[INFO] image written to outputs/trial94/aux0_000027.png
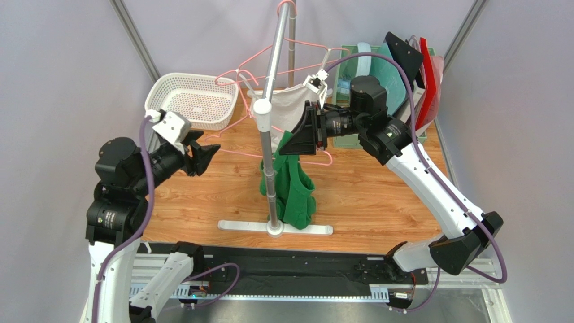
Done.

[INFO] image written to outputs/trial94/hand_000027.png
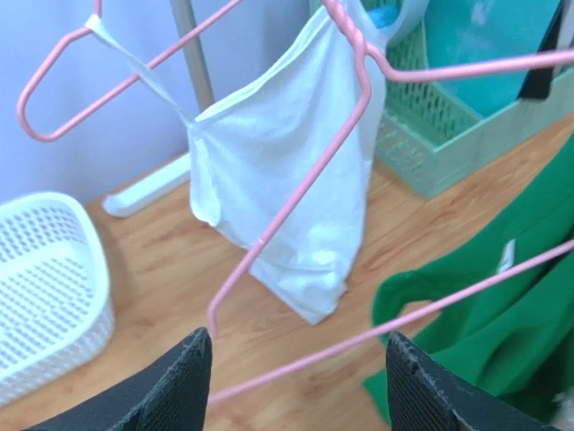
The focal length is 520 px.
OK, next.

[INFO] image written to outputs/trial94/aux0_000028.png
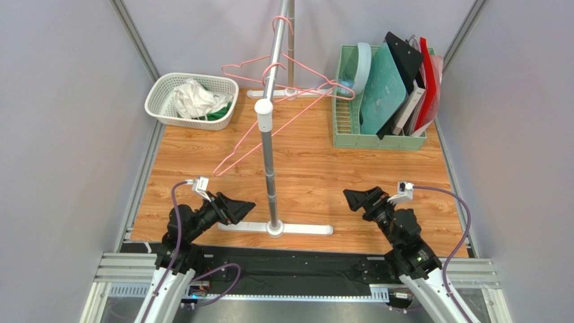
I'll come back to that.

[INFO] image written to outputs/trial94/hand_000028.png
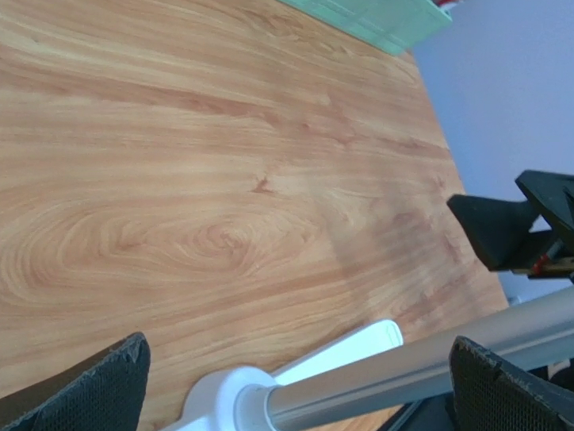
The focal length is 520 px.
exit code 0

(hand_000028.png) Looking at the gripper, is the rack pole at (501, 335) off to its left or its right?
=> right
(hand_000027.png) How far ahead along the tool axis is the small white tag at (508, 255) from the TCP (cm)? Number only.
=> 9.3
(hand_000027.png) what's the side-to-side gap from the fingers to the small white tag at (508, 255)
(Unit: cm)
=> right by 10.3
